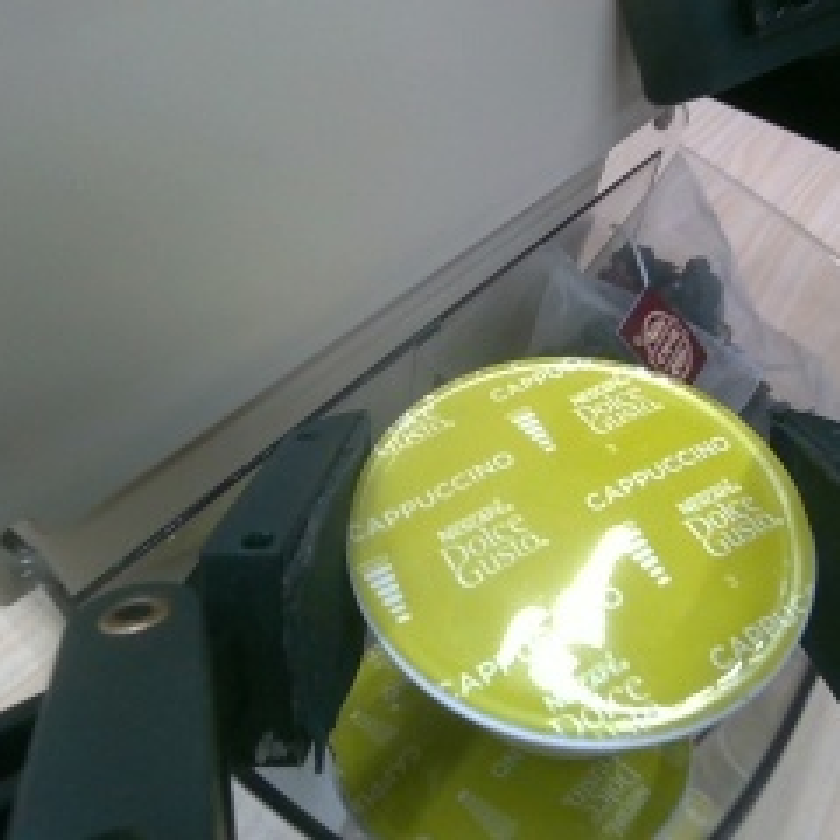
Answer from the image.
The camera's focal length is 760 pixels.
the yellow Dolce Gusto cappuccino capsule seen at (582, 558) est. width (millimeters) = 47
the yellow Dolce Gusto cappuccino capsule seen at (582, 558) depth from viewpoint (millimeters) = 75
